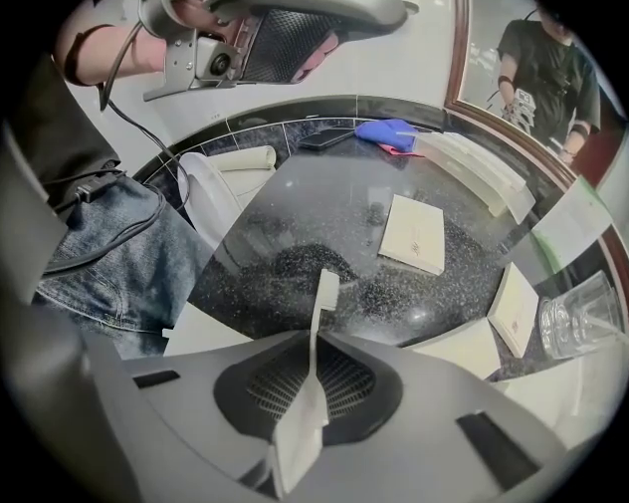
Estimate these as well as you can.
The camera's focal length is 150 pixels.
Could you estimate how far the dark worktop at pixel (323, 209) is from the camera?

17.7cm

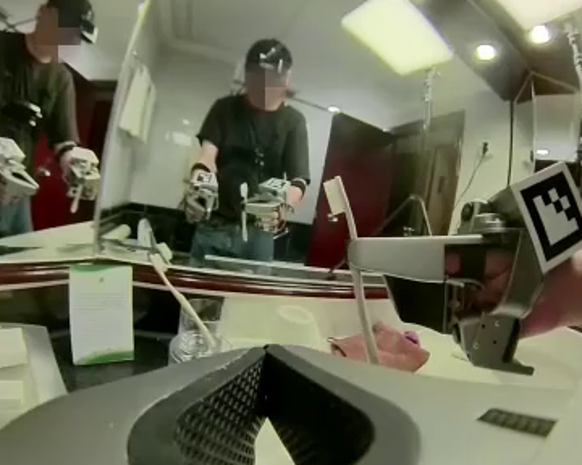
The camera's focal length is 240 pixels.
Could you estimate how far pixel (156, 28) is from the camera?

106.4cm

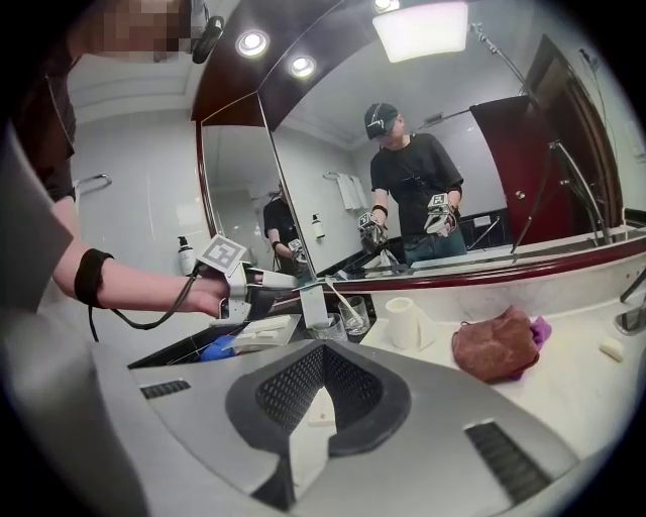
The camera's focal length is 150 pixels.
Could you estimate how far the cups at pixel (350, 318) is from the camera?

41.4cm

